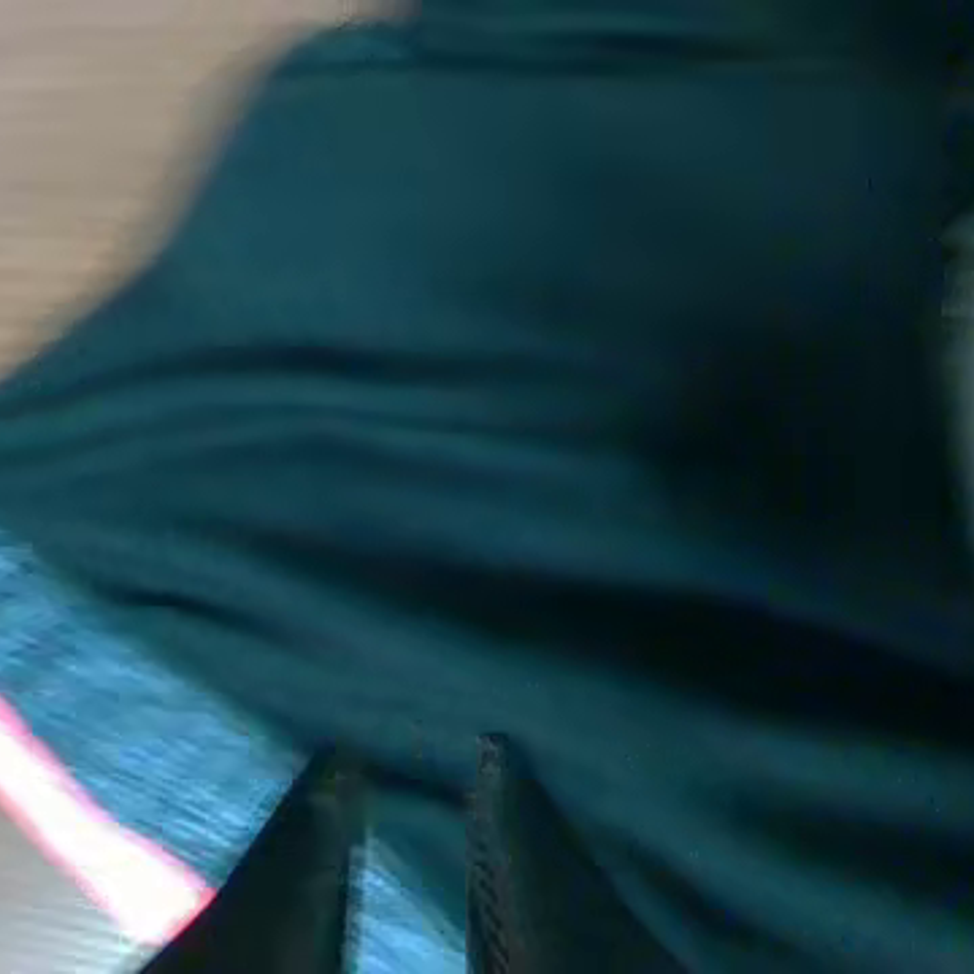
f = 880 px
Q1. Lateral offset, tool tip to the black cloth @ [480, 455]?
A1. right: 0.6 inches

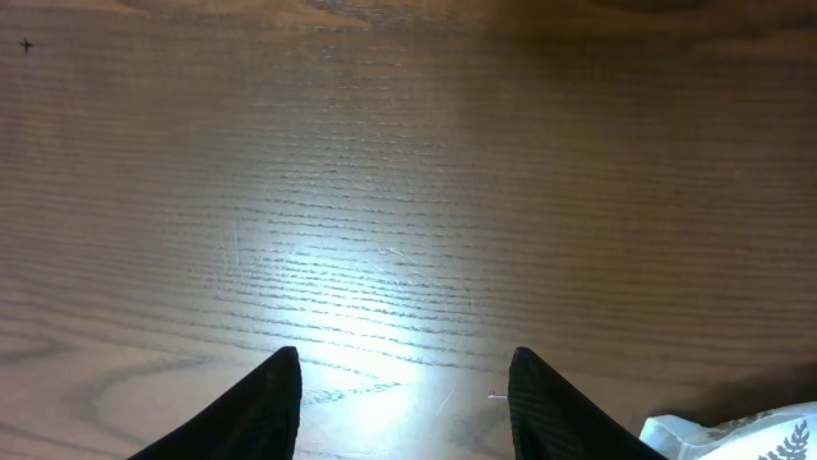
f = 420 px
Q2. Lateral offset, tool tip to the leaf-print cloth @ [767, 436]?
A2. right: 7.0 inches

